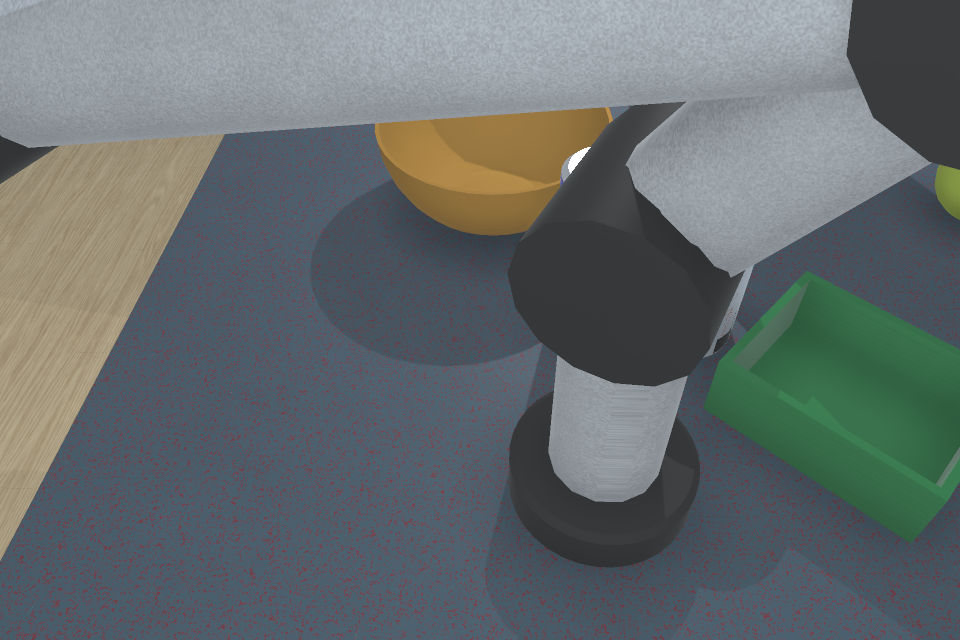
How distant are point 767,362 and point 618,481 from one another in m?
0.18

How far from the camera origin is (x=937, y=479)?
0.46m

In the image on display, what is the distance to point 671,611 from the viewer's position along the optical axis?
414mm

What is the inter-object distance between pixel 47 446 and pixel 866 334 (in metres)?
1.27

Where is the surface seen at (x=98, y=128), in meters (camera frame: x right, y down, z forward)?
(-0.135, -0.068, 0.274)

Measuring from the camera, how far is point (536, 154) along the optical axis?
67.0 cm

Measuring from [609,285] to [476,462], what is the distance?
0.22m

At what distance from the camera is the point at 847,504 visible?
1.495ft

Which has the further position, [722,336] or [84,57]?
[722,336]

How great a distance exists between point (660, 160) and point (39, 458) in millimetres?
1315

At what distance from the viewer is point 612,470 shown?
397 millimetres

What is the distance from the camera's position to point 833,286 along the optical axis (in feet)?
1.67

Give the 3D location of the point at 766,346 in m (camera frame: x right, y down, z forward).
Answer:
(0.194, 0.018, 0.523)

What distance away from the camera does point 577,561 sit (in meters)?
0.43

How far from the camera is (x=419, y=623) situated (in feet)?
1.35

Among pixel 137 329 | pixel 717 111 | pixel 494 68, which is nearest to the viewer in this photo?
pixel 494 68
